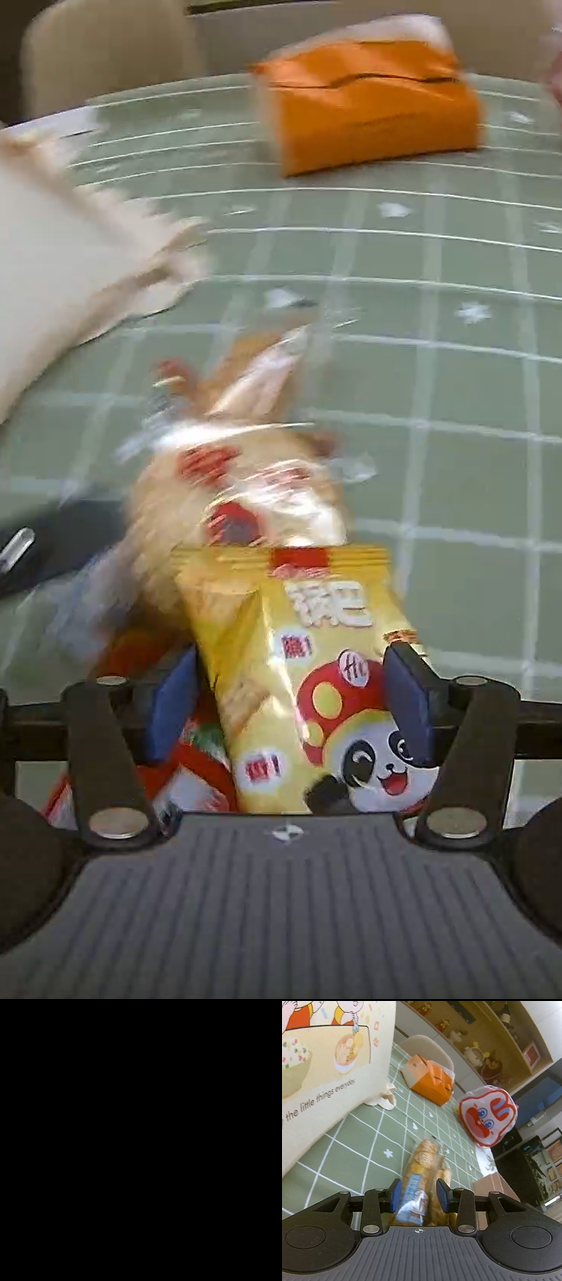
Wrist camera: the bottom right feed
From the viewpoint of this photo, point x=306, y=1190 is 109 mm away.
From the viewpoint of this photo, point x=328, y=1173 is 134 mm away.
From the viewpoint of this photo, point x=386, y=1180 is 188 mm away.
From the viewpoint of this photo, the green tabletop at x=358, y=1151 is 178 mm away.
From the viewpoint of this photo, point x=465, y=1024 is 1151 mm away.
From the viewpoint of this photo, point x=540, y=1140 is 1896 mm away.
